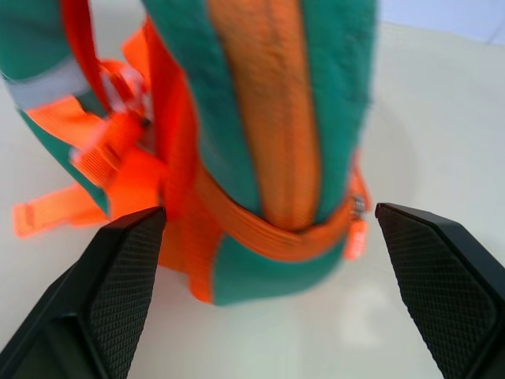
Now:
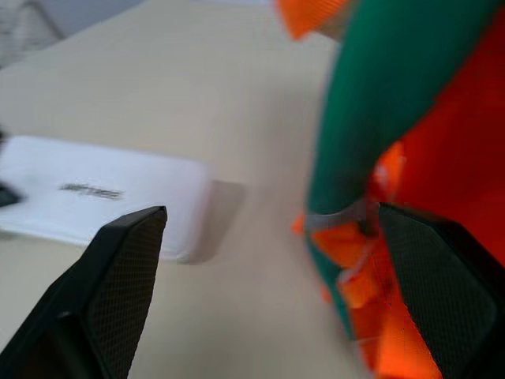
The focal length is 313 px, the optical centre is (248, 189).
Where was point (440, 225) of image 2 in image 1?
on the gripper
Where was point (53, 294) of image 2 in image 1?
on the gripper
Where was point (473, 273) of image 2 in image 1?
on the gripper
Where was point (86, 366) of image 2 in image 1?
on the gripper
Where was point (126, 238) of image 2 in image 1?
on the gripper
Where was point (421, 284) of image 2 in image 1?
on the gripper
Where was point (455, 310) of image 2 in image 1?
on the gripper
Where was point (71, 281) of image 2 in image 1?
on the gripper
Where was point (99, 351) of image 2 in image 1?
on the gripper
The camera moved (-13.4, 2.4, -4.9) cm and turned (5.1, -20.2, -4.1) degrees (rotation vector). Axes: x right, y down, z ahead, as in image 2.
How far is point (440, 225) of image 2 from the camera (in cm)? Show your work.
In image 1: it moves with the camera, so can't triangulate
Depth by eye ≈ 7.5 cm
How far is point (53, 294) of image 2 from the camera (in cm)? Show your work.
In image 1: it moves with the camera, so can't triangulate
Depth by eye ≈ 5.8 cm
